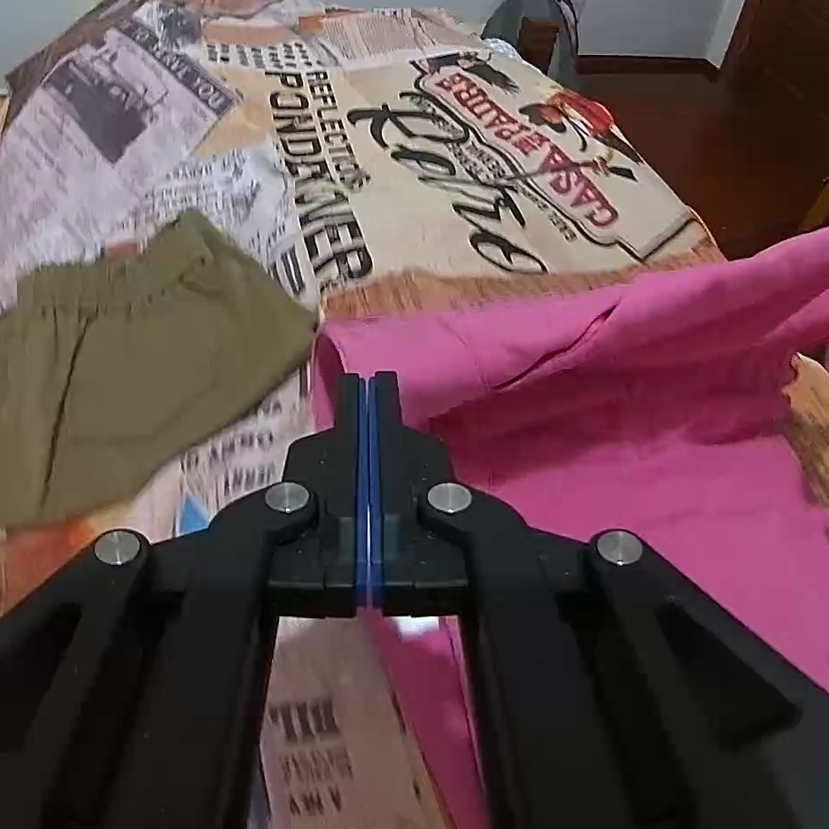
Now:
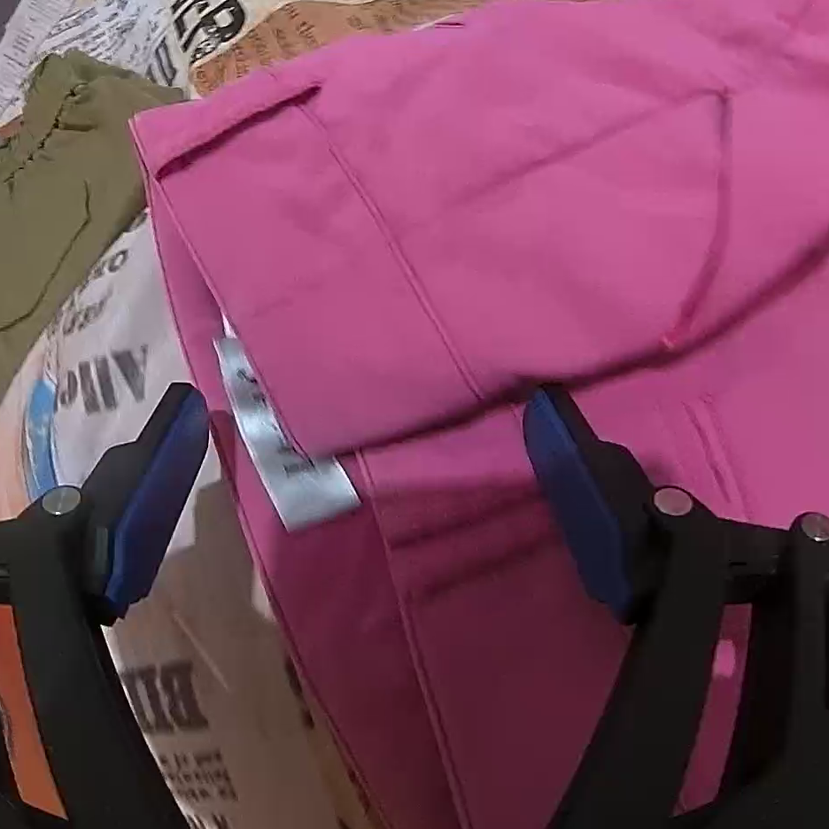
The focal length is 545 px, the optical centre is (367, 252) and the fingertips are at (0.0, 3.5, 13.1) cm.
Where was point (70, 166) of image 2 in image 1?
[192, 325]
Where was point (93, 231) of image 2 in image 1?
[221, 398]
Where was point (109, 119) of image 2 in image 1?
[238, 301]
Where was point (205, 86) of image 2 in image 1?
[336, 318]
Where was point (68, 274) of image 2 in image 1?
[195, 423]
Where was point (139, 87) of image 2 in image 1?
[268, 285]
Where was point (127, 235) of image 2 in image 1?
[264, 417]
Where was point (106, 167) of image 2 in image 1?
[233, 344]
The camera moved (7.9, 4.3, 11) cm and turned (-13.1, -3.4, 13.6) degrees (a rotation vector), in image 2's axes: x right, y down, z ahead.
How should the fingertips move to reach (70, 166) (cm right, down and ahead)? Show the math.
Match in image 1: (192, 325)
Lens distortion: too large to triangulate
Depth ≈ 29.1 cm
Right of the camera ≈ -17.9 cm
Down from the camera ≈ -5.2 cm
From the fingertips = (right, down, depth) - fingertips = (-17.9, -5.2, 29.1) - (0.0, 3.5, 13.1) = (-17.9, -8.7, 16.0) cm
If I closed now, would that point be between the fingertips? no
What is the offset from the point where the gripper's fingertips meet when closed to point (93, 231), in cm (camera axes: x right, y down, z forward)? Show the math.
Match in image 1: (221, 398)
Lens distortion: too large to triangulate
Depth ≈ 25.4 cm
Right of the camera ≈ -14.0 cm
Down from the camera ≈ -1.1 cm
From the fingertips = (right, down, depth) - fingertips = (-14.0, -1.1, 25.4) - (0.0, 3.5, 13.1) = (-14.0, -4.6, 12.3) cm
If I closed now, would that point be between the fingertips? no
